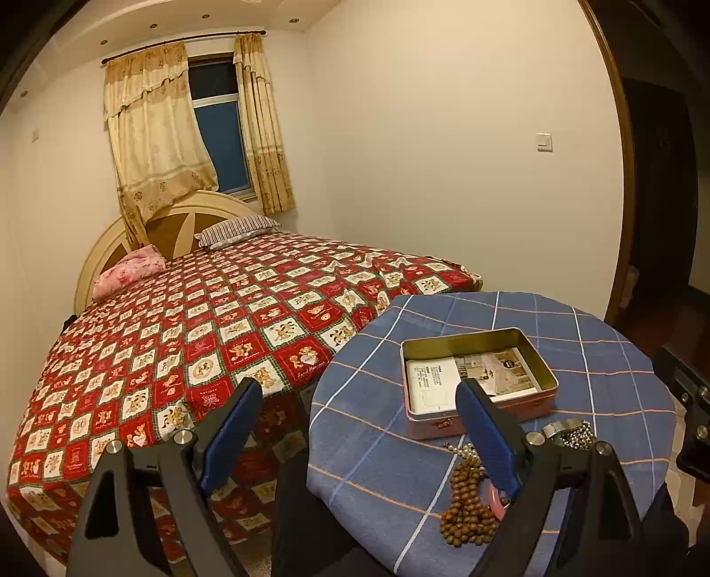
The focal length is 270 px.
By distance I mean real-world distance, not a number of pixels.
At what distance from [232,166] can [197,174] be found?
1.156 feet

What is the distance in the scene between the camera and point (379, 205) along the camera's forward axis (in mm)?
2138

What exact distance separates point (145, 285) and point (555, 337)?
1.90 metres

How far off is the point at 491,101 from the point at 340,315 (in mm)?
1475

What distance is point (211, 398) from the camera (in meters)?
0.41

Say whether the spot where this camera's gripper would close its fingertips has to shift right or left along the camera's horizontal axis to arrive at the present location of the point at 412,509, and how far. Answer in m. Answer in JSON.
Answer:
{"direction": "right", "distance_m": 0.053}

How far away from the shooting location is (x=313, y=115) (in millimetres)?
2233

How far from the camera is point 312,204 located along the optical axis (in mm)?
2560

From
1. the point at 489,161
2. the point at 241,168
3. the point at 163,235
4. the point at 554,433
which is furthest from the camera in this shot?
the point at 241,168

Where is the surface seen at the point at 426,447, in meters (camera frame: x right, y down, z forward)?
(0.082, 0.168, 0.286)

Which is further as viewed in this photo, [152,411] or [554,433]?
[152,411]

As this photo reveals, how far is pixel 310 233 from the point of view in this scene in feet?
8.71

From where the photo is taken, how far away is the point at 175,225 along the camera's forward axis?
5.799ft

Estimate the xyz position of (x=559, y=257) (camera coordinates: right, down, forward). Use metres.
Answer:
(1.103, -0.264, 1.174)

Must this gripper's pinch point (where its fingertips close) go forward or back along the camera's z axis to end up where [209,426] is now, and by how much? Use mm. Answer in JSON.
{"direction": "back", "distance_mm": 54}

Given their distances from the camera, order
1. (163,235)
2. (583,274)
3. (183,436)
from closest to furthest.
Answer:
(183,436)
(583,274)
(163,235)

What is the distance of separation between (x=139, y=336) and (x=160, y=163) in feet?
5.47

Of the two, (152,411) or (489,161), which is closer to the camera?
(152,411)

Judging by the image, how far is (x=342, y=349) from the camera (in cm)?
48.5

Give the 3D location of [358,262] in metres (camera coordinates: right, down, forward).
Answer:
(0.004, -0.145, 0.925)

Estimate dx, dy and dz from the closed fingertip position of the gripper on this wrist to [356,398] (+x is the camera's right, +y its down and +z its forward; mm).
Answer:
(-1, 97, 241)

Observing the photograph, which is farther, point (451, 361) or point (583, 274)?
point (583, 274)

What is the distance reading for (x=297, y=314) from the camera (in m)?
0.62

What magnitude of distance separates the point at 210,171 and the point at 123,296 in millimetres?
1277

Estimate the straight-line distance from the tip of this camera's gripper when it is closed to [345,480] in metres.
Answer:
0.19

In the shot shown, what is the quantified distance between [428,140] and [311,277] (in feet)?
4.36

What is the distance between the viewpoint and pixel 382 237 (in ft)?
7.46
